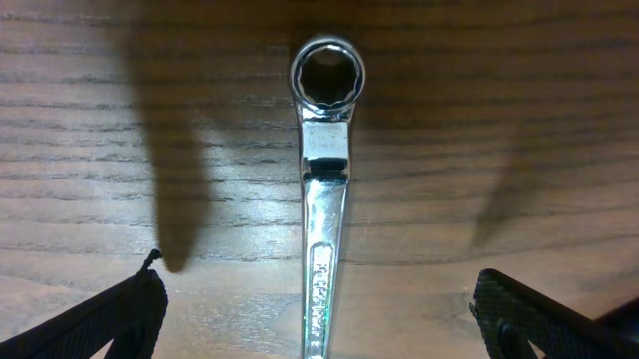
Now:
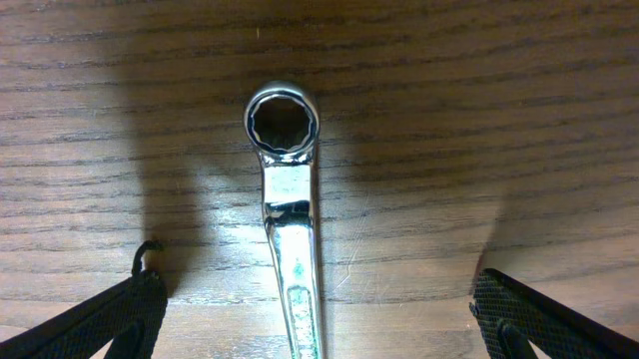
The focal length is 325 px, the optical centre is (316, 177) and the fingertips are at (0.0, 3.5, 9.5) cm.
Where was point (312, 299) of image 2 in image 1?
[333, 258]
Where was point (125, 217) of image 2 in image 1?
[146, 168]
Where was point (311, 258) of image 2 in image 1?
[339, 217]
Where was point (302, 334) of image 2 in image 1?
[317, 291]
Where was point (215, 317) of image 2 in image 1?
[225, 274]
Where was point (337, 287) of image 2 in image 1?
[350, 249]
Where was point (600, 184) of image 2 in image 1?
[606, 161]
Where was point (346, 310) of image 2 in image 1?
[355, 271]
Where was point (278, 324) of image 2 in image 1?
[287, 283]
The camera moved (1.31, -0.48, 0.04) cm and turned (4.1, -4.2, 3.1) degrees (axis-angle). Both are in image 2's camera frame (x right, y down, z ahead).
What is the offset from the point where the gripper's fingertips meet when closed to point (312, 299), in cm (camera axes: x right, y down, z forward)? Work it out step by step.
Same point in image 1: (333, 258)
Lens distortion: small
With the camera's turn undone = (333, 258) rotated by (-4.1, 4.2, -3.1) degrees = (363, 282)
Parallax in x = 363 - 312 = 51 px
Pixels from centre = 363 - 316 = 47 px
Depth = (focal length * move right - pixels from centre * move ahead) / parallax = (325 * 1.31 - 47 * 0.04) / 51 = (425.75 - 1.88) / 51 = 423.87 / 51 = 8.3 cm
Right of the camera = (x - centre x) * depth / focal length = (312 - 316) * 8.3 / 325 = -0.1 cm
Down from the camera = (y - centre y) * depth / focal length = (299 - 177) * 8.3 / 325 = 3.1 cm
From the fingertips = (right, down, depth) - fingertips = (-0.1, 3.1, 8.3) - (0.0, 3.5, 9.5) = (-0.1, -0.4, -1.2) cm
Between the fingers? yes
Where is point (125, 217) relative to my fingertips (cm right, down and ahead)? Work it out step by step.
Same point in image 1: (146, 168)
Lens distortion: small
With the camera's turn undone = (146, 168) rotated by (-4.1, 4.2, -3.1) degrees = (175, 199)
Parallax in x = 175 - 125 = 50 px
Pixels from centre = 175 - 316 = -141 px
Depth = (focal length * move right - pixels from centre * move ahead) / parallax = (325 * 1.31 - (-141) * 0.04) / 50 = (425.75 - (-5.64)) / 50 = 431.39 / 50 = 8.6 cm
Right of the camera = (x - centre x) * depth / focal length = (125 - 316) * 8.6 / 325 = -5.1 cm
Down from the camera = (y - centre y) * depth / focal length = (217 - 177) * 8.6 / 325 = 1.1 cm
From the fingertips = (right, down, depth) - fingertips = (-5.1, 1.1, 8.6) - (0.0, 3.5, 9.5) = (-5.1, -2.4, -0.9) cm
Between the fingers? no
